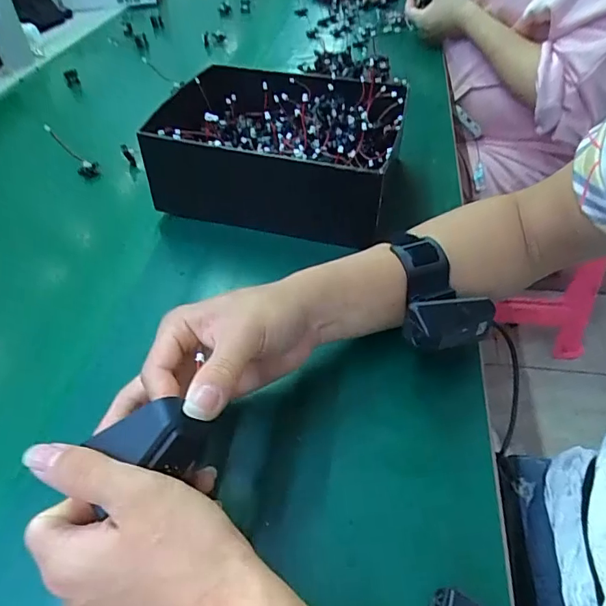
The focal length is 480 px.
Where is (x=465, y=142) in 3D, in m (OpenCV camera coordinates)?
(0.290, -0.287, 0.853)

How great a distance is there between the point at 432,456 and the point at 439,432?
0.068 ft

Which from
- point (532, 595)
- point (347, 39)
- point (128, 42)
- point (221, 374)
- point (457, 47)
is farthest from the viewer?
point (128, 42)

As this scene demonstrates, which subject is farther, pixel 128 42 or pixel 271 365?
pixel 128 42

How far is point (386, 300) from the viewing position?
33.8cm

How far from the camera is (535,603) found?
351mm

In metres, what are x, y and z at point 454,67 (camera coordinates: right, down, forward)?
(0.256, -0.398, 0.809)

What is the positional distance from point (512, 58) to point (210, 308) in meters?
0.766

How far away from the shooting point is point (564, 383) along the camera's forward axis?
3.939ft

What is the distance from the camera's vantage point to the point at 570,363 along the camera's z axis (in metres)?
1.248

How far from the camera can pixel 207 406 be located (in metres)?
0.233

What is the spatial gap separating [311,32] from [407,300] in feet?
2.718

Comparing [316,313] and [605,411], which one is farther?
[605,411]

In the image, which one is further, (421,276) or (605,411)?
(605,411)

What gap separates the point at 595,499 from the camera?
35.4cm

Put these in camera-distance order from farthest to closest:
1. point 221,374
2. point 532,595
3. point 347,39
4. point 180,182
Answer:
point 347,39 > point 180,182 > point 532,595 > point 221,374

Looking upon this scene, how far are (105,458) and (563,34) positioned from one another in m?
0.762

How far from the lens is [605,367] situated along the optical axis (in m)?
1.230

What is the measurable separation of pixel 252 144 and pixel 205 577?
16.23 inches

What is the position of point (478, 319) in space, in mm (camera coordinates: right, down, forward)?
(125, 12, 338)

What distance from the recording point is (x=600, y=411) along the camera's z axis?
1.132 meters

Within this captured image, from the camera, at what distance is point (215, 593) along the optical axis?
191mm

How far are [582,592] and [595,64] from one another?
0.616 metres
